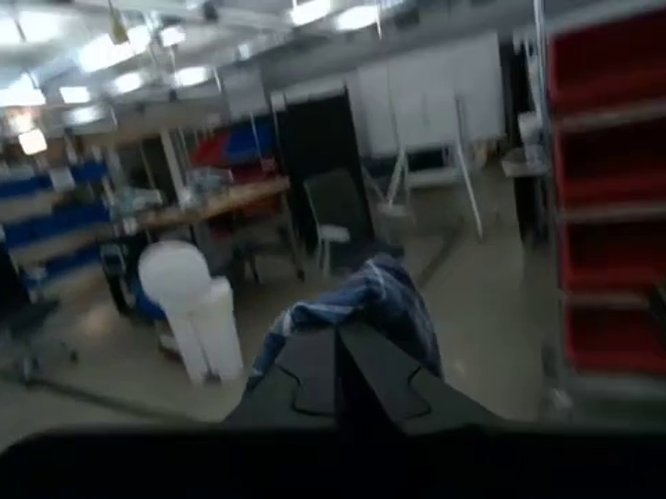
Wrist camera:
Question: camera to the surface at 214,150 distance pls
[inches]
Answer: 168 inches

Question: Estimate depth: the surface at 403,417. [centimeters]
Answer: 6 centimeters

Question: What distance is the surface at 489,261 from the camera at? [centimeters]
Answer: 360 centimeters

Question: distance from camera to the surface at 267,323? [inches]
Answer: 124 inches

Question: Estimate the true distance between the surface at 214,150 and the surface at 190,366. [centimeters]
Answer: 236 centimeters

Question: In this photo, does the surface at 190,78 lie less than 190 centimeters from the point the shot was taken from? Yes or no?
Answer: No

